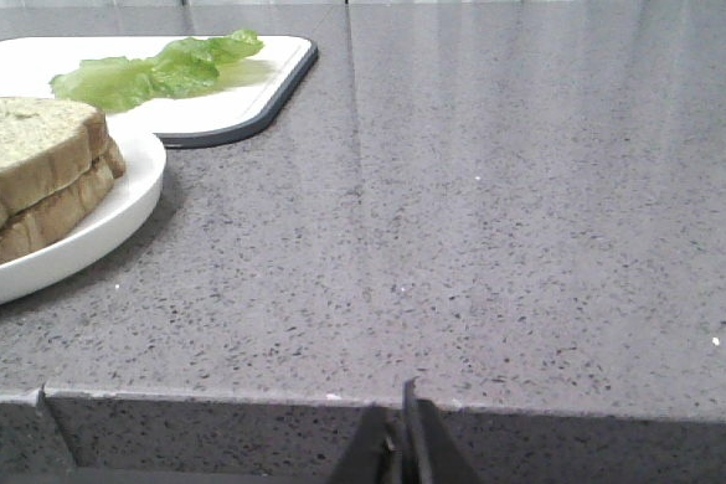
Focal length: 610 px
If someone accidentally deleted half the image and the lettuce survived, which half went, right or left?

right

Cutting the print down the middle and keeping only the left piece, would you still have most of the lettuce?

yes

